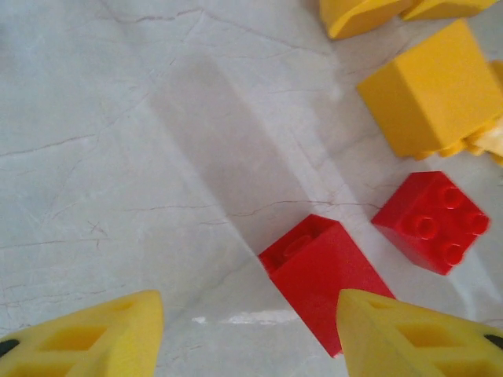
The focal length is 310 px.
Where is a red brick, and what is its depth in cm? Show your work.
Location: (322, 271)
Edges: (293, 308), (363, 253)
Size in pixels = sqrt((363 - 293)**2 + (308 - 253)**2) = 89 px
Actual size ~ 3.2 cm
Depth = focal length * actual size / size in pixels = 310 * 3.2 / 89 = 11.1 cm
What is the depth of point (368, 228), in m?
0.14
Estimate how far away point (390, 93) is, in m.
0.12
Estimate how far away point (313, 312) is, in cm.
10.9
